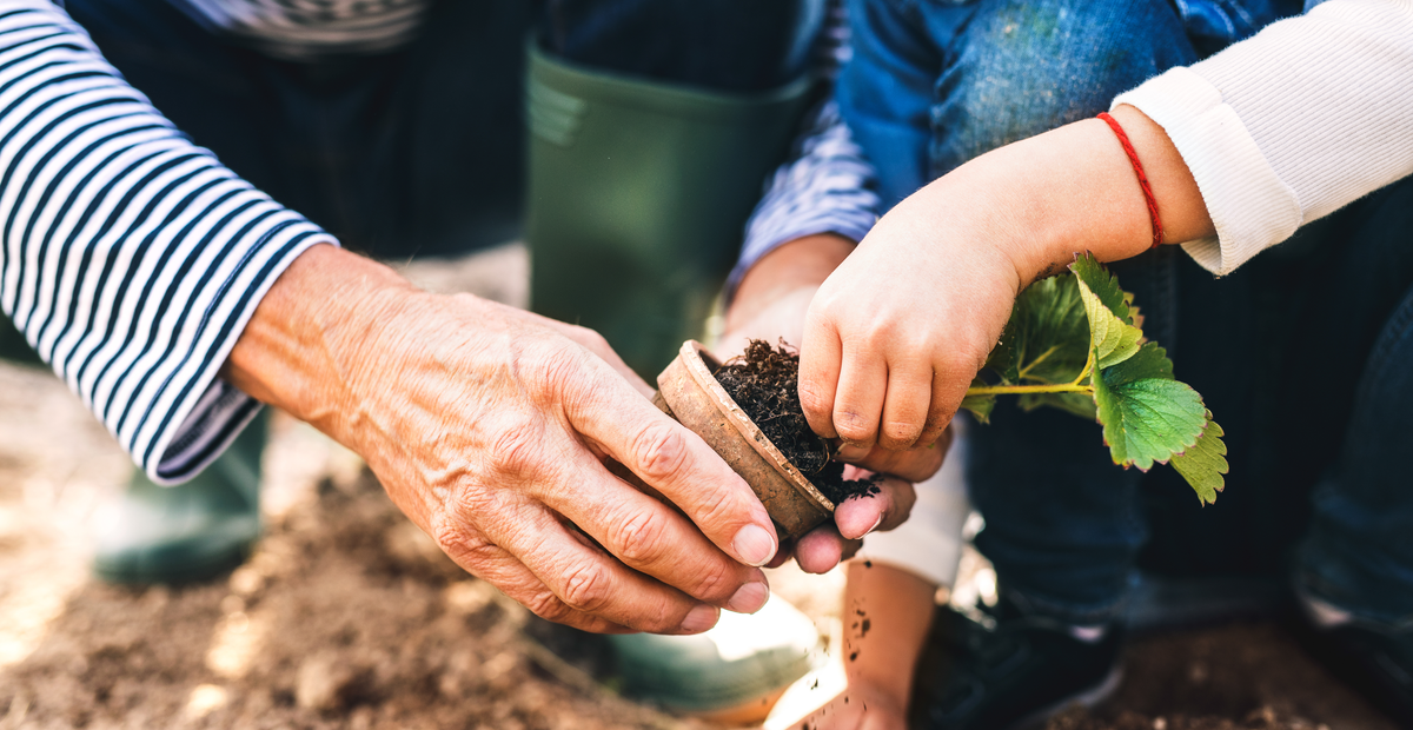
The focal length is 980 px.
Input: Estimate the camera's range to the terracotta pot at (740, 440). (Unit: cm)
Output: 31.6 centimetres
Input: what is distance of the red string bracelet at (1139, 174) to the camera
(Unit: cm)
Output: 30.7 centimetres
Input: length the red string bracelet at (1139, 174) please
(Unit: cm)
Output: 4.5 centimetres
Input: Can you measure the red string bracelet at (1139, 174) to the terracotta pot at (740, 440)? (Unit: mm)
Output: 151 millimetres
